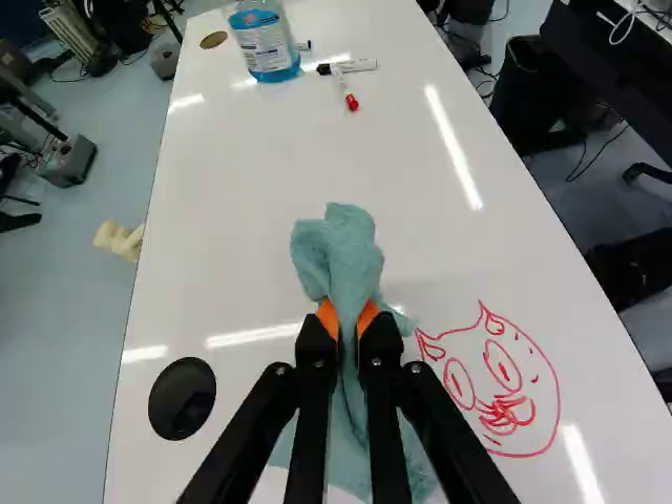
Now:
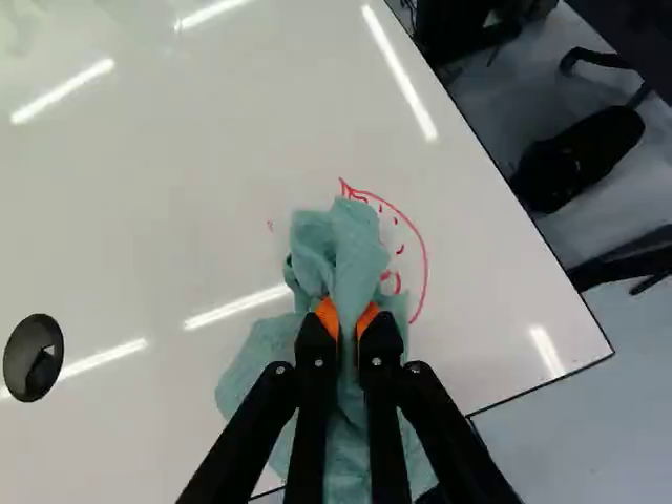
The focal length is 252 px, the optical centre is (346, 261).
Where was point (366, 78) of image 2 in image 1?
[505, 217]
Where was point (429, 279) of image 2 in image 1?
[564, 414]
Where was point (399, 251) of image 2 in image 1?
[536, 381]
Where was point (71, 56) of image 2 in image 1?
[249, 140]
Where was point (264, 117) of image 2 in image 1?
[415, 233]
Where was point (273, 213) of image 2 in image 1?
[421, 319]
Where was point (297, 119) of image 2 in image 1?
[444, 240]
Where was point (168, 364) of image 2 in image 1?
hidden
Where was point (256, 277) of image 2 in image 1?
hidden
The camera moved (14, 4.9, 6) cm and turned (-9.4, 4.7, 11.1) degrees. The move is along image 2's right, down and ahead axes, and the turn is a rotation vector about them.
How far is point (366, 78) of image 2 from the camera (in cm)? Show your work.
In image 1: (505, 217)
Lens distortion: small
With the camera's turn undone = (505, 217) rotated by (9.4, -4.7, -11.1) degrees = (470, 147)
Disparity in x = 470 - 366 = 104 px
Pixels from centre = 470 - 346 = 124 px
Depth = (focal length × move right - pixels from centre × move ahead) / disparity = (252 × 14 - 124 × 6) / 104 = (3528 - 744) / 104 = 2784 / 104 = 26.8 cm
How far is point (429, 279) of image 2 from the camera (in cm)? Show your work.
In image 1: (564, 414)
Lens distortion: small
With the camera's turn undone = (564, 414) rotated by (9.4, -4.7, -11.1) degrees = (536, 319)
Disparity in x = 536 - 429 = 107 px
Pixels from centre = 536 - 346 = 190 px
Depth = (focal length × move right - pixels from centre × move ahead) / disparity = (252 × 14 - 190 × 6) / 107 = (3528 - 1140) / 107 = 2388 / 107 = 22.3 cm
